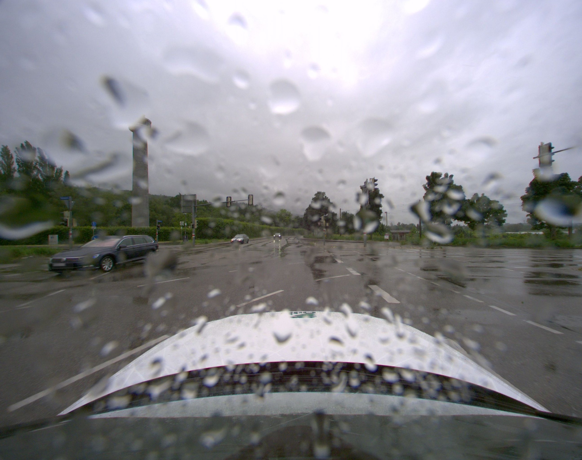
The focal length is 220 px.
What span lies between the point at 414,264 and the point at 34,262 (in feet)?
81.5

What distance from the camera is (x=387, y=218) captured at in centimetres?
3334

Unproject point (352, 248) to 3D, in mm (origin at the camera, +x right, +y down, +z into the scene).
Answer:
(5277, 1735, 19869)

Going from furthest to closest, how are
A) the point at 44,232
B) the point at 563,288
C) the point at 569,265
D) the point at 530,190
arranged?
1. the point at 44,232
2. the point at 530,190
3. the point at 569,265
4. the point at 563,288

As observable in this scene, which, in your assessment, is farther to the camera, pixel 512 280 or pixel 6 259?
pixel 6 259

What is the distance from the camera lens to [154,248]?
39.0ft

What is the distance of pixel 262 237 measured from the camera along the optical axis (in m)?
67.8

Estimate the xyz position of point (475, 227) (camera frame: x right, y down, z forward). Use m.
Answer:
(35.07, -0.30, 42.22)

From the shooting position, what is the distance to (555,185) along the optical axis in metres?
24.2

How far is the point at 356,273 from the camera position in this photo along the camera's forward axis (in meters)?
7.86

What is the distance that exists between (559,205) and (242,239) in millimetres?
37717

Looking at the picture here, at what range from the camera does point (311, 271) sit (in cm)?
818

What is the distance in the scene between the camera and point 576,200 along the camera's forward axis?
76.1 ft

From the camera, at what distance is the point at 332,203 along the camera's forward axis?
144 ft

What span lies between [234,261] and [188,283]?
525 centimetres

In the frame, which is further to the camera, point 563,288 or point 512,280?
point 512,280

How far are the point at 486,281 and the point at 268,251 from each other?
42.4ft

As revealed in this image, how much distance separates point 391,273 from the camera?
25.5 ft

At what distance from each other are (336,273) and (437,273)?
3584mm

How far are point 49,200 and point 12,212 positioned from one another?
573 inches

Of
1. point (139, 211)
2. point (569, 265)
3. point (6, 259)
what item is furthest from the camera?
point (139, 211)

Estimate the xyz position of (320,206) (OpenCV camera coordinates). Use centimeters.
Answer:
(493, -423, 4271)

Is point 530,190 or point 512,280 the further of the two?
point 530,190
